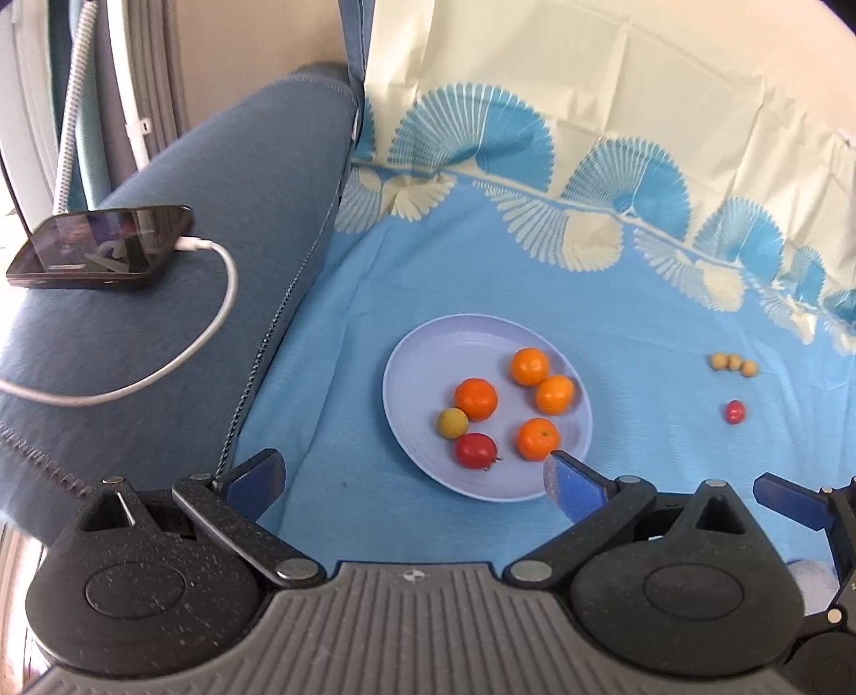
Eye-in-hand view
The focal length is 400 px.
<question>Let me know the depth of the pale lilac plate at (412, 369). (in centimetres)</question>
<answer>36.0 cm</answer>
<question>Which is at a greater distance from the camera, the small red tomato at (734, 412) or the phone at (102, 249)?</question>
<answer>The small red tomato</answer>
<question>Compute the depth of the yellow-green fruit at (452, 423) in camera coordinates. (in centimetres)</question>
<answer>32.1 cm</answer>
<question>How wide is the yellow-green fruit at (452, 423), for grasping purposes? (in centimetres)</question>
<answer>2.7 cm</answer>
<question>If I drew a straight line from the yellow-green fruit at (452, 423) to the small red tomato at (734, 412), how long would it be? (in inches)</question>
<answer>14.5 in</answer>
